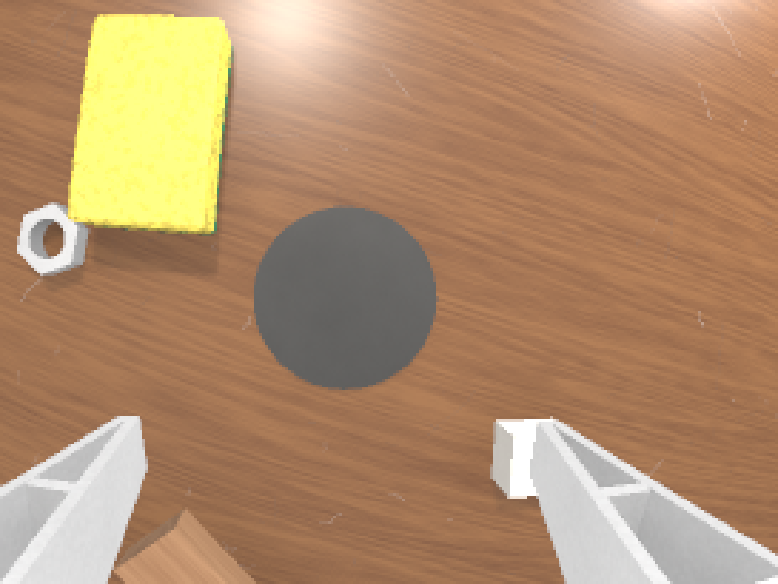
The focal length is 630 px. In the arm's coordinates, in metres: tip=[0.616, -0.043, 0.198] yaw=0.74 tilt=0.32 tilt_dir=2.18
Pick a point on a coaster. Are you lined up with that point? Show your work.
Coaster: pixel (346, 297)
Where the gripper would land: (320, 320)
Error right in the picture ≈ 0.013 m
Error up in the picture ≈ 0.011 m
Picture right, in the arm's axes = (cos(yaw), sin(yaw)) = (cos(0.74), sin(0.74)) = (0.738, 0.674)
Picture up, in the arm's axes = (-sin(yaw), cos(yaw)) = (-0.674, 0.738)
Move = error right · picture right + error up · picture up = 0.013 · (0.738, 0.674) + 0.011 · (-0.674, 0.738) = (0.002, 0.017) m
New position = tip + move = (0.616, -0.043) + (0.002, 0.017) = (0.618, -0.026) m
Distance to move = √(0.002² + 0.017²) = 0.017 m
Lined up (within 0.02 m)? 0.017 < 0.02, so yes
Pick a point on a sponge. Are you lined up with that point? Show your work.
Sponge: pixel (152, 123)
Where the gripper would land: (320, 320)
Error right in the picture ≈ -0.078 m
Error up in the picture ≈ 0.089 m
Picture right, in the arm's axes = (cos(yaw), sin(yaw)) = (cos(0.74), sin(0.74)) = (0.738, 0.674)
Picture up, in the arm's axes = (-sin(yaw), cos(yaw)) = (-0.674, 0.738)
Move = error right · picture right + error up · picture up = -0.078 · (0.738, 0.674) + 0.089 · (-0.674, 0.738) = (-0.118, 0.013) m
New position = tip + move = (0.616, -0.043) + (-0.118, 0.013) = (0.498, -0.030) m
Distance to move = √((-0.118)² + 0.013²) = 0.119 m
Lined up (within 0.02 m)? 0.119 ≥ 0.02, so no
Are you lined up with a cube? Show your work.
Cube: pixel (514, 457)
Where the gripper would land: (320, 320)
Error right in the picture ≈ 0.093 m
Error up in the picture ≈ -0.066 m
Picture right, in the arm's axes = (cos(yaw), sin(yaw)) = (cos(0.74), sin(0.74)) = (0.738, 0.674)
Picture up, in the arm's axes = (-sin(yaw), cos(yaw)) = (-0.674, 0.738)
Move = error right · picture right + error up · picture up = 0.093 · (0.738, 0.674) + (-0.066) · (-0.674, 0.738) = (0.113, 0.014) m
New position = tip + move = (0.616, -0.043) + (0.113, 0.014) = (0.729, -0.029) m
Distance to move = √(0.113² + 0.014²) = 0.114 m
Lined up (within 0.02 m)? 0.114 ≥ 0.02, so no
